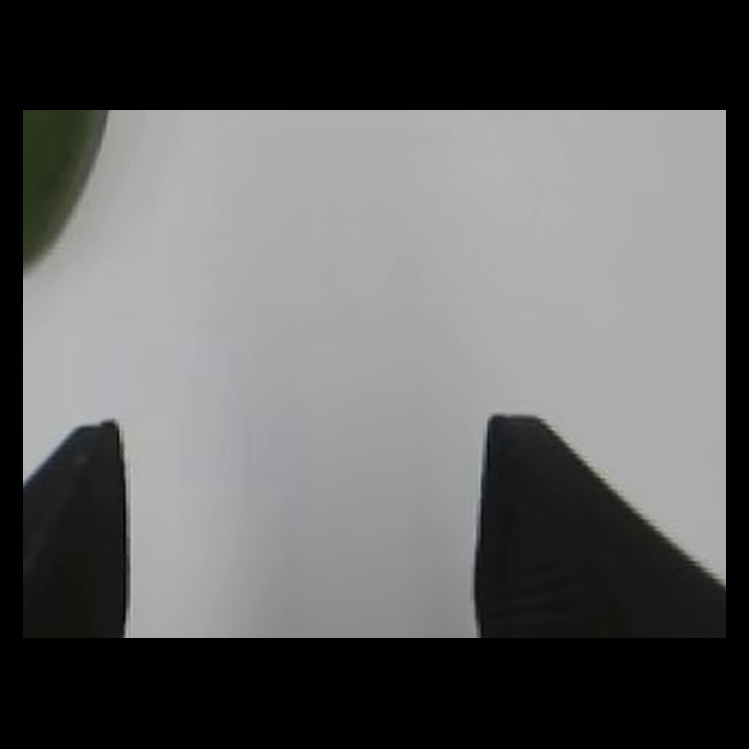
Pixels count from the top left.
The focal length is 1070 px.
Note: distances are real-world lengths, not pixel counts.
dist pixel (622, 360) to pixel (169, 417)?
approximately 16.3 cm

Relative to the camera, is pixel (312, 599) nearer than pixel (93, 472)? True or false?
false

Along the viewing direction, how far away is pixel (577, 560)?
approximately 9.1 cm

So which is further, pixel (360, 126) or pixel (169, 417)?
pixel (360, 126)

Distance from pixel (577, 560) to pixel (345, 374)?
approximately 29.7 cm

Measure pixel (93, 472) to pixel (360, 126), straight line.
approximately 36.2 cm

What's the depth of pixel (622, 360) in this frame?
approximately 39.4 cm

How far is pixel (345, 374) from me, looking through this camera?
approximately 38.6 cm

